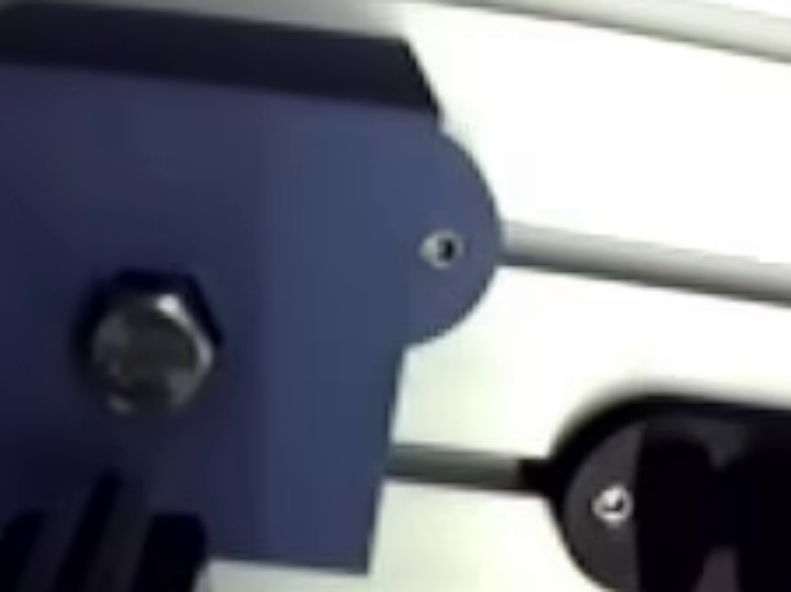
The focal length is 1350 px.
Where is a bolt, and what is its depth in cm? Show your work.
Position in the image: (152, 345)
Endpoints: (150, 278), (150, 411)
Apparent size = 411 − 278 = 133 px
True size ≈ 1.9 cm
Depth = focal length × true size / apparent size = 1350 × 1.9 / 133 = 19.3 cm
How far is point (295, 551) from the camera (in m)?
0.210
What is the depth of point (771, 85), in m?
0.252
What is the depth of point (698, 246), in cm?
26.6
